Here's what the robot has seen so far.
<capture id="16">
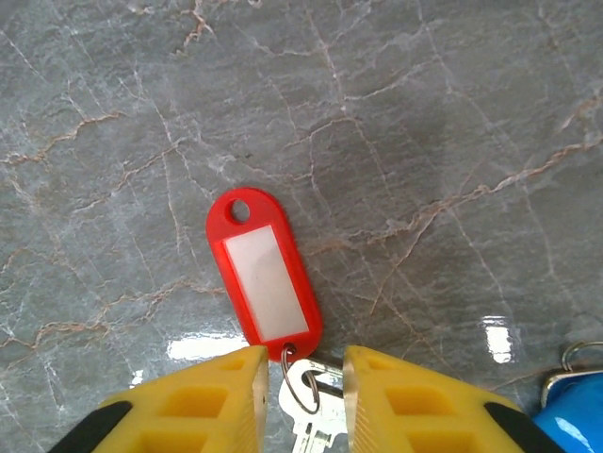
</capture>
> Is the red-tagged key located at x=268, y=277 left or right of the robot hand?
Left
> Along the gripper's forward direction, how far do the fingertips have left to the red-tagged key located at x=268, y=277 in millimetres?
13 mm
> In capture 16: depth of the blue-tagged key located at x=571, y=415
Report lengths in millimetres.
85 mm
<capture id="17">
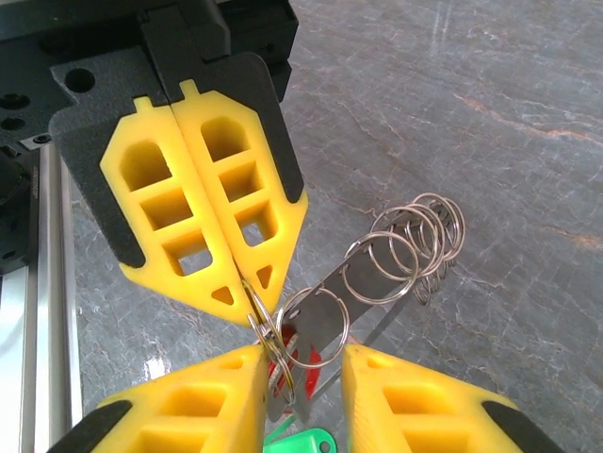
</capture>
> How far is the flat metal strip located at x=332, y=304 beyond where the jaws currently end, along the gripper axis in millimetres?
32 mm
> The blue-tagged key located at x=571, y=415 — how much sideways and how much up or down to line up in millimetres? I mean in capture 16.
Right: 62 mm and down: 5 mm
